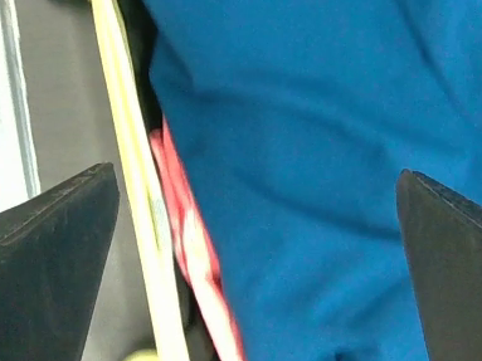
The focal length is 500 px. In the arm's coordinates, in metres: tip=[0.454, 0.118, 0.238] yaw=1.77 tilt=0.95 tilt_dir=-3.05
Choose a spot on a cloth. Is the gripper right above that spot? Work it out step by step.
Cloth: at (196, 259)
Spot straight below the gripper: (225, 164)
Gap right in the image ≈ -0.014 m
Gap up in the image ≈ -0.052 m
Image right, in the arm's axes = (cos(yaw), sin(yaw)) = (cos(1.77), sin(1.77)) = (-0.198, 0.980)
Image up, in the arm's axes = (-sin(yaw), cos(yaw)) = (-0.980, -0.198)
Move = gap right × image right + gap up × image up = -0.014 × (-0.198, 0.980) + (-0.052) × (-0.980, -0.198) = (0.054, -0.003) m
Goal = tip + move = (0.454, 0.118) + (0.054, -0.003) = (0.508, 0.115) m
Length of the move = √(0.054² + (-0.003)²) = 0.054 m
Lined up (within 0.02 m)? 0.054 ≥ 0.02, so no
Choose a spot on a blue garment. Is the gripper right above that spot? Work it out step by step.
Blue garment: at (379, 1)
Spot straight below the gripper: (225, 164)
Gap right in the image ≈ 0.090 m
Gap up in the image ≈ 0.095 m
Image right, in the arm's axes = (cos(yaw), sin(yaw)) = (cos(1.77), sin(1.77)) = (-0.198, 0.980)
Image up, in the arm's axes = (-sin(yaw), cos(yaw)) = (-0.980, -0.198)
Move = gap right × image right + gap up × image up = 0.090 × (-0.198, 0.980) + 0.095 × (-0.980, -0.198) = (-0.111, 0.069) m
Goal = tip + move = (0.454, 0.118) + (-0.111, 0.069) = (0.343, 0.187) m
Length of the move = √((-0.111)² + 0.069²) = 0.131 m
Lined up (within 0.02 m)? 0.131 ≥ 0.02, so no
